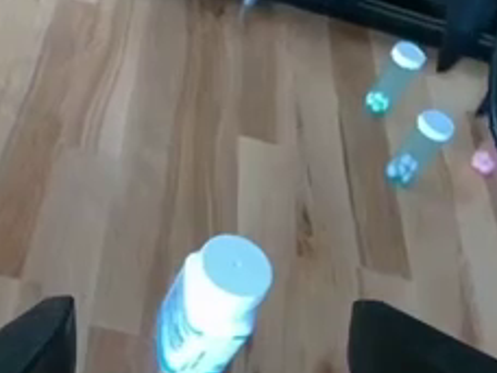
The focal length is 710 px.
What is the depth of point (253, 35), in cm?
64.4
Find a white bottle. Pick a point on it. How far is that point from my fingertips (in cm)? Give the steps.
Where the fingertips would meet: pixel (227, 335), depth ≈ 11.0 cm
White bottle: pixel (223, 282), depth ≈ 35.5 cm
Forward = object depth − fingertip depth = 35.5 − 11.0 = 24.5 cm
Right of the fingertips ≈ 2.1 cm
Down from the fingertips ≈ 1.7 cm
Distance = √(forward² + right² + down²) = √(24.5² + 2.1² + 1.7²) = 24.6 cm
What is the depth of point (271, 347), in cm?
43.9
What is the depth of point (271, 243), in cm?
49.3
